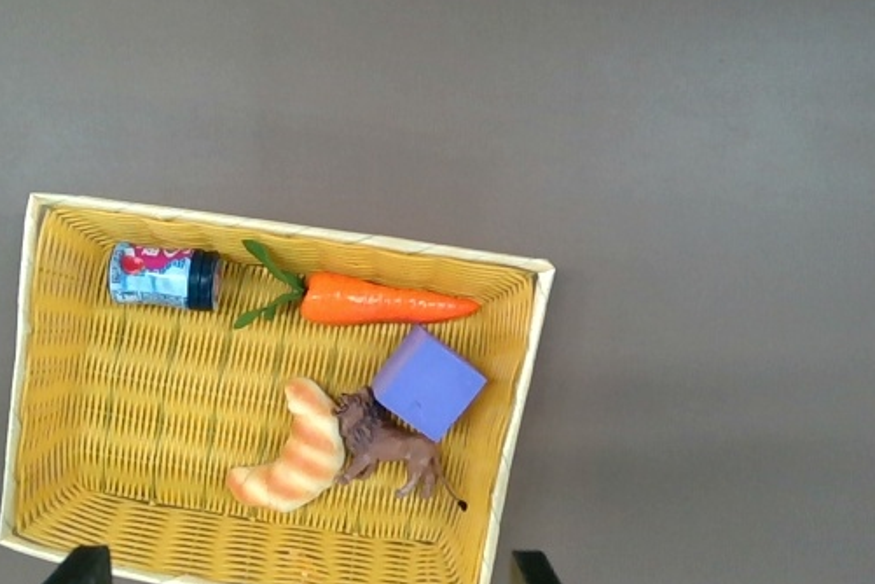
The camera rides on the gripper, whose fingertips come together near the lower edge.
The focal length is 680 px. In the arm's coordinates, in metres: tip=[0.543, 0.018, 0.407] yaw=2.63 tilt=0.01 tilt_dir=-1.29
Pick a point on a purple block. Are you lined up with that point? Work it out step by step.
Purple block: at (425, 385)
Where the gripper would land: (349, 339)
Offset right in the image: about 0.057 m
Offset up in the image: about -0.026 m
Image right, in the arm's axes = (cos(yaw), sin(yaw)) = (cos(2.63), sin(2.63)) = (-0.872, 0.490)
Image up, in the arm's axes = (-sin(yaw), cos(yaw)) = (-0.490, -0.872)
Move = offset right * image right + offset up * image up = 0.057 * (-0.872, 0.490) + (-0.026) * (-0.490, -0.872) = (-0.037, 0.051) m
New position = tip + move = (0.543, 0.018) + (-0.037, 0.051) = (0.506, 0.069) m
Length of the move = sqrt((-0.037)^2 + 0.051^2) = 0.063 m
Lined up (within 0.02 m)? 0.063 >= 0.02, so no
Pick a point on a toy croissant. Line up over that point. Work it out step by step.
Toy croissant: at (285, 483)
Where the gripper would land: (349, 339)
Offset right in the image: about -0.052 m
Offset up in the image: about -0.113 m
Image right, in the arm's axes = (cos(yaw), sin(yaw)) = (cos(2.63), sin(2.63)) = (-0.872, 0.490)
Image up, in the arm's axes = (-sin(yaw), cos(yaw)) = (-0.490, -0.872)
Move = offset right * image right + offset up * image up = -0.052 * (-0.872, 0.490) + (-0.113) * (-0.490, -0.872) = (0.101, 0.073) m
New position = tip + move = (0.543, 0.018) + (0.101, 0.073) = (0.644, 0.091) m
Length of the move = sqrt(0.101^2 + 0.073^2) = 0.125 m
Already lined up (within 0.02 m)? 0.125 >= 0.02, so no
